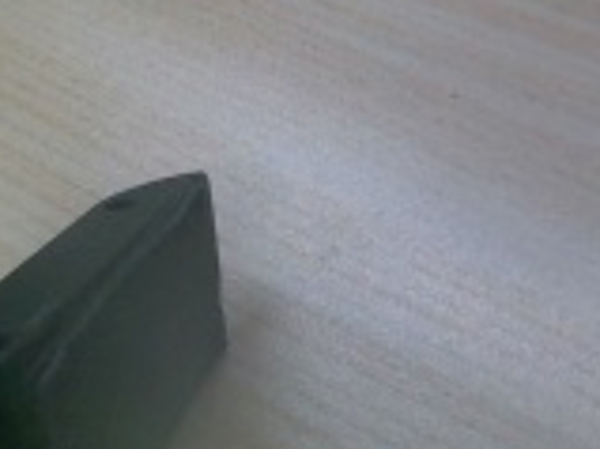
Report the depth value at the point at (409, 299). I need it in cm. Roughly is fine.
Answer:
10 cm
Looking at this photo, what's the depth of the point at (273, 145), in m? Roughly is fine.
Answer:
0.12 m
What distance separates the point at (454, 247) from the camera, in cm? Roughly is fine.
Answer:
10 cm
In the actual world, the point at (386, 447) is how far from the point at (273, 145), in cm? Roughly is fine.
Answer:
4 cm
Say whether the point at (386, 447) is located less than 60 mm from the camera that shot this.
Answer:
No
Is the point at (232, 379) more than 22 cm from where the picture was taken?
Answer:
No
